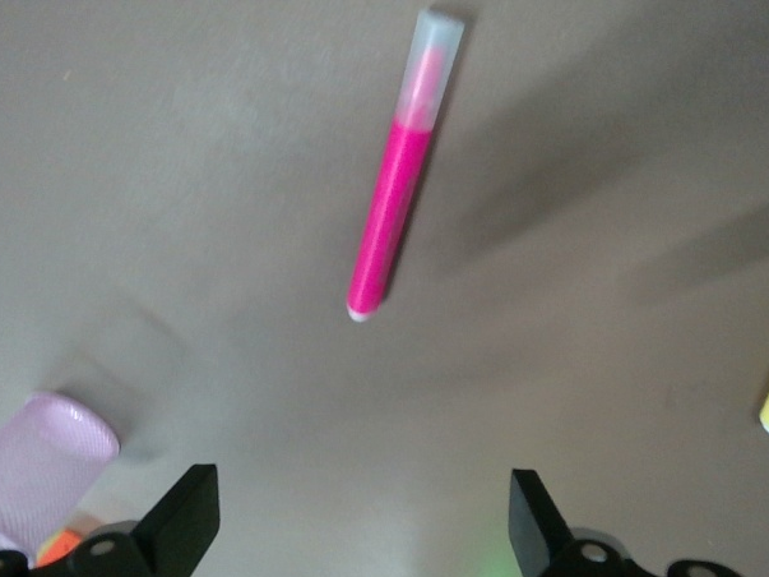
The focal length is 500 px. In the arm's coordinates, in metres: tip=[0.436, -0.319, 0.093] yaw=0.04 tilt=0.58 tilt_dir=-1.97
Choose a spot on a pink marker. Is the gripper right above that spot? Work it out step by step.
Pink marker: at (438, 32)
Spot straight below the gripper: (430, 319)
Gap right in the image: about 0.002 m
Gap up in the image: about 0.127 m
Image right, in the arm's axes = (cos(yaw), sin(yaw)) = (cos(0.04), sin(0.04)) = (0.999, 0.040)
Image up, in the arm's axes = (-sin(yaw), cos(yaw)) = (-0.040, 0.999)
Move = gap right * image right + gap up * image up = 0.002 * (0.999, 0.040) + 0.127 * (-0.040, 0.999) = (-0.003, 0.127) m
Target = tip + move = (0.436, -0.319) + (-0.003, 0.127) = (0.433, -0.192) m
Distance to move = sqrt((-0.003)^2 + 0.127^2) = 0.127 m
Lined up (within 0.02 m)? 0.127 >= 0.02, so no
